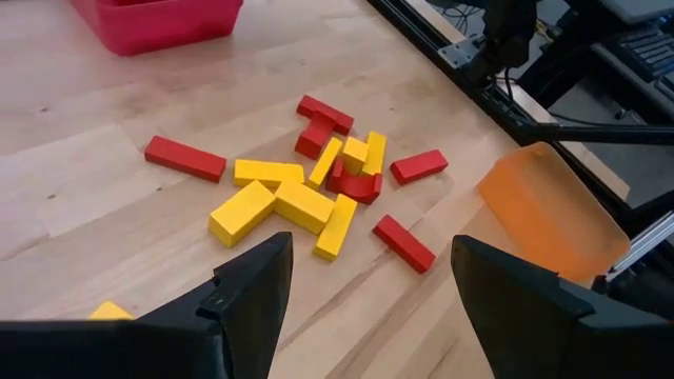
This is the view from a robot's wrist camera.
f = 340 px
To grasp the yellow block at (246, 208), the jaws have to slide left.
With the gripper as reference, the red block at (390, 231) sits to the right.
The axial distance from the jaws to the red block at (390, 231) is 256 mm.
